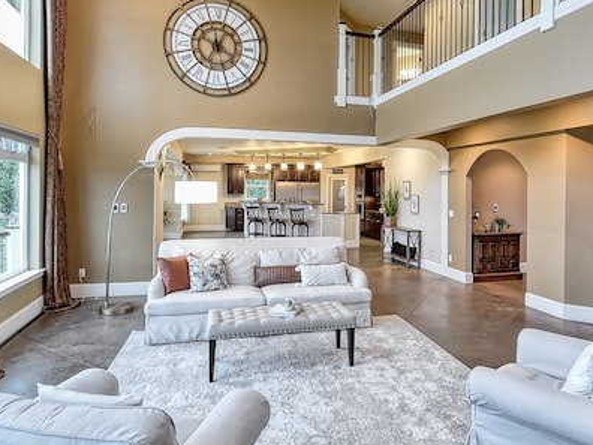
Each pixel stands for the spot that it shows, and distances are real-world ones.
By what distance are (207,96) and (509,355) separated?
5170mm

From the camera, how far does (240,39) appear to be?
624 cm

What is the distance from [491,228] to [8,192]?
7238 mm

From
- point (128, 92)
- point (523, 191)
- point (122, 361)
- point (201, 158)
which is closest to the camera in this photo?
point (122, 361)

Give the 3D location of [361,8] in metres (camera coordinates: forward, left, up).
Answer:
(8.45, -1.39, 4.52)

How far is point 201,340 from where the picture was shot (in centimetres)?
445

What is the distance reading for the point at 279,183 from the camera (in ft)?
47.7

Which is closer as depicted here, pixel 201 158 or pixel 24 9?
pixel 24 9

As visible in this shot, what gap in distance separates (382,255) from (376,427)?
7.32m

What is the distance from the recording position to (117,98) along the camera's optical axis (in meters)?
6.07

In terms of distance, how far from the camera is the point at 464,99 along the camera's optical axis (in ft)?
14.0

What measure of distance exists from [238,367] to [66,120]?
14.2 ft

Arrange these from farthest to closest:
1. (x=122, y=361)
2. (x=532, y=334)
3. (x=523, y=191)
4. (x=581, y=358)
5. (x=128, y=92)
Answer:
(x=523, y=191) > (x=128, y=92) > (x=122, y=361) > (x=532, y=334) > (x=581, y=358)

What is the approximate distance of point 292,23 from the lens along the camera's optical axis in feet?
20.9

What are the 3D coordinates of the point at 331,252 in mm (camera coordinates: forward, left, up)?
(5241, -460, -360)

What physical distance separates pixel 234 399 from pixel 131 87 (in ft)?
17.7

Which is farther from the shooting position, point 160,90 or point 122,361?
point 160,90

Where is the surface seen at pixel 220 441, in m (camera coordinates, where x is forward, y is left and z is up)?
(1.65, 0.27, -0.81)

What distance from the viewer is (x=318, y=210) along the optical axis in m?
11.1

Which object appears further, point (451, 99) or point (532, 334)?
point (451, 99)

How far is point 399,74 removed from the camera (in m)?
8.81

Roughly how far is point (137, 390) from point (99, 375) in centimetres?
147

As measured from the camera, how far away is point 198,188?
5280 mm
